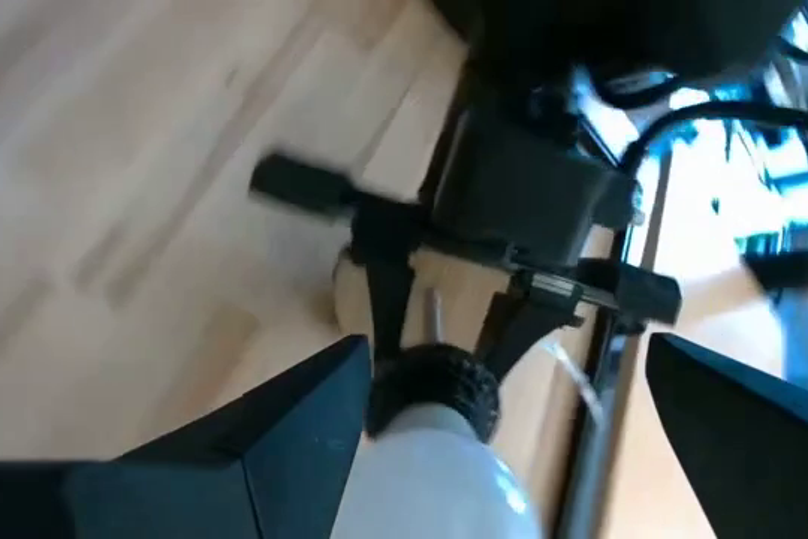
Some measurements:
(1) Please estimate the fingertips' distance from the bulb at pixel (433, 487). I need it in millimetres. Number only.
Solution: 42
